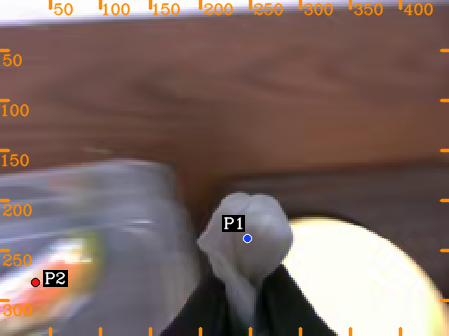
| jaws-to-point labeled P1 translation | right by 0.2 centimeters, up by 2.2 centimeters, back by 1.1 centimeters |
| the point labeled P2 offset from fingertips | left by 15.9 centimeters, down by 12.3 centimeters, forward by 10.8 centimeters |
